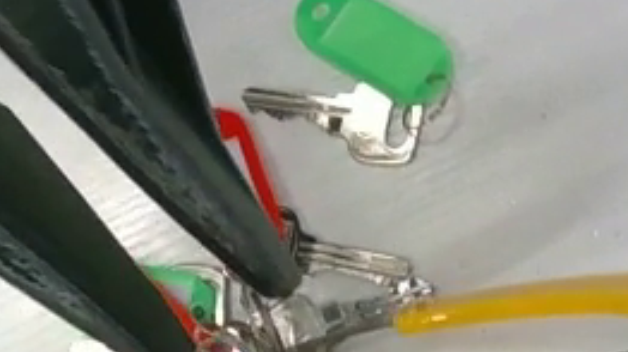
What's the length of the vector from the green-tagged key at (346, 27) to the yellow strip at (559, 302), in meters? It's about 0.097 m.
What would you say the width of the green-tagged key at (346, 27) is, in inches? 0.9 in wide.
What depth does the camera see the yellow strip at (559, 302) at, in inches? I'd estimate 9.9 in.
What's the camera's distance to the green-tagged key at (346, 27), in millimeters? It's about 264 mm away.
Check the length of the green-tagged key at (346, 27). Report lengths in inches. 2.0 in, roughly.
